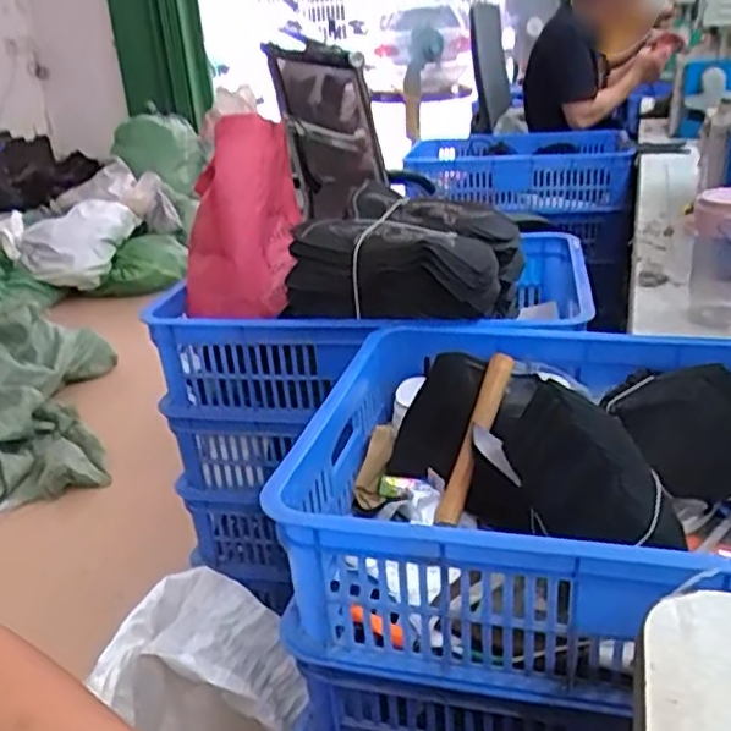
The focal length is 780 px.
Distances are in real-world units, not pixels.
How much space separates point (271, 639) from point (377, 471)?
0.922ft

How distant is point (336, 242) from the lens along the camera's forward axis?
3.183 feet

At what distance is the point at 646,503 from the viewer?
2.092 ft

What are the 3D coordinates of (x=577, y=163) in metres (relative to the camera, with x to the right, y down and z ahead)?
(0.558, -0.532, 2.045)

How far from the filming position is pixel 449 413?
0.919 meters

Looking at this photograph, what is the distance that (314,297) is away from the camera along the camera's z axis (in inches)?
40.37

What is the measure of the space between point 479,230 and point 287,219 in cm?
34.9

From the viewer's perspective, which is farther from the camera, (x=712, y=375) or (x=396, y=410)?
(x=396, y=410)

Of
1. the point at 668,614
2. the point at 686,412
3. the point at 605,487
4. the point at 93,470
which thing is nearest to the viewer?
the point at 668,614

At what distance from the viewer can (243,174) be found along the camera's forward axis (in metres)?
0.970

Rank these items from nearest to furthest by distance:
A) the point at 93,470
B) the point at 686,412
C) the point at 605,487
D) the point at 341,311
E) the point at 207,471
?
the point at 605,487 < the point at 686,412 < the point at 341,311 < the point at 207,471 < the point at 93,470

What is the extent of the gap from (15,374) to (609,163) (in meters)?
1.732

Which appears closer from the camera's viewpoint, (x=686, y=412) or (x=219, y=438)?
(x=686, y=412)

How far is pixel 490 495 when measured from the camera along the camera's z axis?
31.42 inches

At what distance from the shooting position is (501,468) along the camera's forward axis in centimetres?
78.2

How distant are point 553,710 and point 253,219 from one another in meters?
0.699

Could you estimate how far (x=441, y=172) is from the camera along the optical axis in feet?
7.266

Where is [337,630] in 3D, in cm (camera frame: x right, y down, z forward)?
(-2.3, 22.6, 66.3)

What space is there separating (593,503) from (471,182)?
1.677 metres

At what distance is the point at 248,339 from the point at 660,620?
2.177 ft

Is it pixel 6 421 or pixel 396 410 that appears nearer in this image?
pixel 396 410

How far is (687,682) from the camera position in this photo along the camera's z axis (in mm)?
429

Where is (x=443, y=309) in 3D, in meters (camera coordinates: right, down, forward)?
(0.093, -0.067, 0.931)
